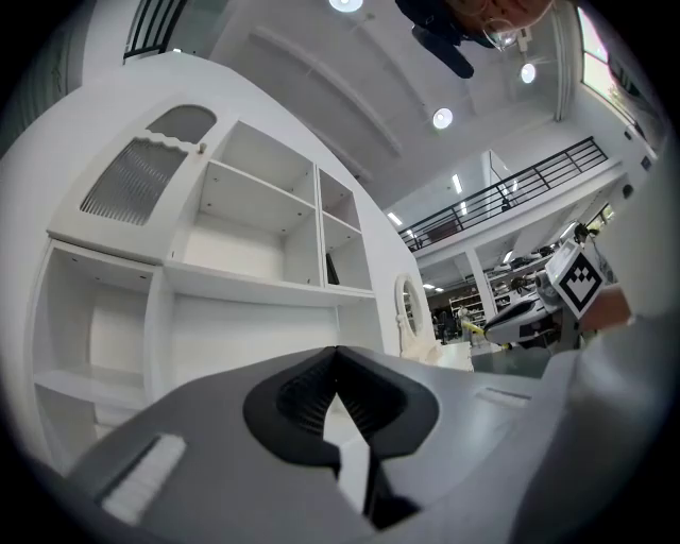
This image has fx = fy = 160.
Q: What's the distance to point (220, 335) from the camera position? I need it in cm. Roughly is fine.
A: 43 cm
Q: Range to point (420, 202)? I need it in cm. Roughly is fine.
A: 496 cm
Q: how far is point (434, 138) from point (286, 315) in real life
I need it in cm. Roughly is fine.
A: 588 cm
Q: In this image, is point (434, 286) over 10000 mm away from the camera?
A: No
